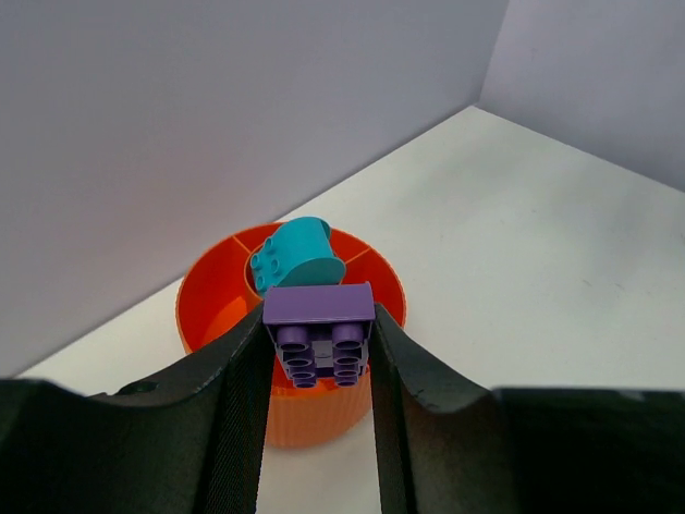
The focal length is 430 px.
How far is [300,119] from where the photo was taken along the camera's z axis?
426 mm

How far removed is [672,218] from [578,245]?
166mm

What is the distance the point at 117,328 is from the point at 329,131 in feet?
0.96

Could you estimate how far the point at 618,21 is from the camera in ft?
1.93

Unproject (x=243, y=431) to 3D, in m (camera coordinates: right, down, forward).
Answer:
(-0.022, 0.040, 0.096)

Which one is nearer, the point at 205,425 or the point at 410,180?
the point at 205,425

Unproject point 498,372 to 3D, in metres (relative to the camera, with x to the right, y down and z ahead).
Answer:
(0.132, 0.099, 0.361)

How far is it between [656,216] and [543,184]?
0.14 m

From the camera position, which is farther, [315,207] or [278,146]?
[315,207]

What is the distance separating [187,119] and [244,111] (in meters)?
0.06

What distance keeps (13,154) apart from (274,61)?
0.685 feet

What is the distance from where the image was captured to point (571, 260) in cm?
47.2

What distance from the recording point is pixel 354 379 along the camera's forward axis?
15.3cm

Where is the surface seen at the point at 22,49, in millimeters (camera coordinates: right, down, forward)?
(-172, -112, 226)

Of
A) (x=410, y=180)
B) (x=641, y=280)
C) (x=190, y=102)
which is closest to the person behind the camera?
(x=190, y=102)

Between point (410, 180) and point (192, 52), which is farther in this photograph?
point (410, 180)

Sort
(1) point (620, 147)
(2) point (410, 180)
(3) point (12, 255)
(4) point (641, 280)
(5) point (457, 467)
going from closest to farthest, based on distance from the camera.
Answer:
(5) point (457, 467) → (3) point (12, 255) → (4) point (641, 280) → (2) point (410, 180) → (1) point (620, 147)

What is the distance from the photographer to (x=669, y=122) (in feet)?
1.98

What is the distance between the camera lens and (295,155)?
1.475 ft

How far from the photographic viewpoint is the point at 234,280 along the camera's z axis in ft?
1.09

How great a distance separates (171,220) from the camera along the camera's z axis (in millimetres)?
364

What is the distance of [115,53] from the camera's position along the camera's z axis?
0.865 ft

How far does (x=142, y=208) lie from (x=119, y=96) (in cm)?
9.0
